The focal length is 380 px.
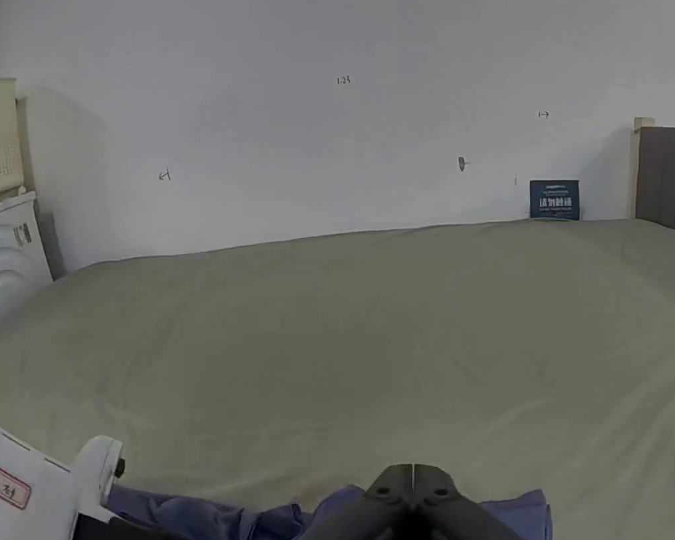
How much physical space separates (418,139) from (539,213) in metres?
0.46

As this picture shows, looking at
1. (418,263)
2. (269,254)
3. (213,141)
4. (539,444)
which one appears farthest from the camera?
(213,141)

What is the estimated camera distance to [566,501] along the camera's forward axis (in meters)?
0.21

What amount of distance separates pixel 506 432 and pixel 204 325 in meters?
0.50

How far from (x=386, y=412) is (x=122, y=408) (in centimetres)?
33.0

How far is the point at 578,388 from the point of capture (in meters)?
0.32

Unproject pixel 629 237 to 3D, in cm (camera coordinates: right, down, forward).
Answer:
(70.5, -9.8, 73.3)

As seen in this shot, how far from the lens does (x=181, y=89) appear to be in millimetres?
1117

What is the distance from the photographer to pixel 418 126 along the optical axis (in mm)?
1065

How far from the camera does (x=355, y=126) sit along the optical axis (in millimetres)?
1090

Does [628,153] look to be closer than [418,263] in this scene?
No

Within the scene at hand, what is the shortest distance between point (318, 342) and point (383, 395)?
0.15 m

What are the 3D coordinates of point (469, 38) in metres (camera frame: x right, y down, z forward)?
(0.356, -0.707, 0.960)

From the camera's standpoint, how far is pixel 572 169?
1.02 m

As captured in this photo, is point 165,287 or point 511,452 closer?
point 511,452

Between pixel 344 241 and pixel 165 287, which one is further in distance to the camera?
pixel 344 241

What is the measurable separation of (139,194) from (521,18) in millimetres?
1381

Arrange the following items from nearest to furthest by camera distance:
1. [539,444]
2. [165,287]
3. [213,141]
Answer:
[539,444]
[165,287]
[213,141]

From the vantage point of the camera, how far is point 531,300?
20.67 inches

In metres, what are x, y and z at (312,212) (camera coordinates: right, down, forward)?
(-0.080, -0.180, 1.186)

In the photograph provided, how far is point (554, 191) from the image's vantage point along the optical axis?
1.06 m

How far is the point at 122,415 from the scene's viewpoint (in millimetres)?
398

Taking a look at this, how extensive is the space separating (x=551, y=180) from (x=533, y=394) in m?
0.96
